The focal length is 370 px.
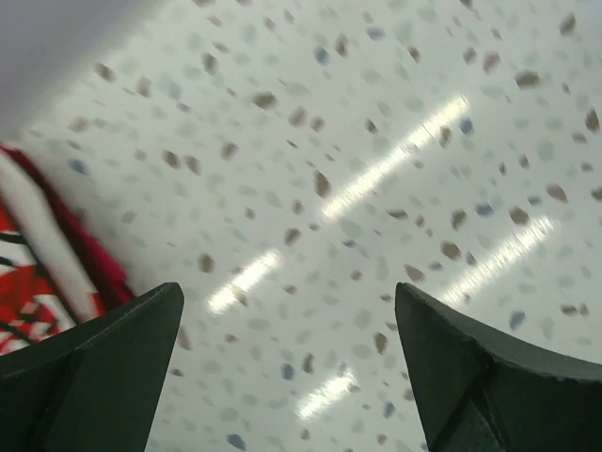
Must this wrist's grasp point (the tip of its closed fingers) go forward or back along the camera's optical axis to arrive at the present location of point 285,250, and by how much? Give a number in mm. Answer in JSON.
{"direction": "forward", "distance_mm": 216}

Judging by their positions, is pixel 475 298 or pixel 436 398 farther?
pixel 475 298

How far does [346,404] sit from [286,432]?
67mm

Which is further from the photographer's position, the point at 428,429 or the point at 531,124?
the point at 531,124

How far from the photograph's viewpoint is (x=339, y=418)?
357mm

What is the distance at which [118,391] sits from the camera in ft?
0.319

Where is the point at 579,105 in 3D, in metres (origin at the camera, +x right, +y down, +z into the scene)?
(0.256, -0.115, 0.340)

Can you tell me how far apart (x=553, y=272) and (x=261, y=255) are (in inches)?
10.92

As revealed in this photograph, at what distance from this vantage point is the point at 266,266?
36.6 cm

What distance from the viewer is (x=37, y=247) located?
0.954ft

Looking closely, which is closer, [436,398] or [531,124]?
[436,398]

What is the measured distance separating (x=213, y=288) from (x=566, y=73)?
15.63 inches

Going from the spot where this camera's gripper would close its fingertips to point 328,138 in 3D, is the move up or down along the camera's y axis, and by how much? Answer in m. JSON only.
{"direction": "up", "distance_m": 0.113}

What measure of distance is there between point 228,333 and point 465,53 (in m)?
0.360

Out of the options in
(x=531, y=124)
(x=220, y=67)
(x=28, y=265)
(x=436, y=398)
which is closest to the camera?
(x=436, y=398)

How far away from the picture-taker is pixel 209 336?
37.1cm

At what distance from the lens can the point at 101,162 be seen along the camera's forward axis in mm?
384

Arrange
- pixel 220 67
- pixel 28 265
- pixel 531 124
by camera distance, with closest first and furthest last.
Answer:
pixel 28 265 < pixel 531 124 < pixel 220 67

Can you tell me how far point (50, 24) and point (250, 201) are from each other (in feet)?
0.827

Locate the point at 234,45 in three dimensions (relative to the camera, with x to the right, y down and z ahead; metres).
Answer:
(-0.074, -0.187, 0.371)

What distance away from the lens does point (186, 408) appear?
372 mm

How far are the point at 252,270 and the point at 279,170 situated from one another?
0.338 ft

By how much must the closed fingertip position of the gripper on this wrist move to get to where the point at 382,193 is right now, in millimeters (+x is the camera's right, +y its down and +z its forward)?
(81, -59, 208)

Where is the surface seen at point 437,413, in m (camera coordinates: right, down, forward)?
(0.037, 0.052, 0.102)

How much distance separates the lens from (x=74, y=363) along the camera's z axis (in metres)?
0.079

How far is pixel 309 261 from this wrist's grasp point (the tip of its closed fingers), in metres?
0.214

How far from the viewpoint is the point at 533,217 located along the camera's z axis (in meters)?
0.342
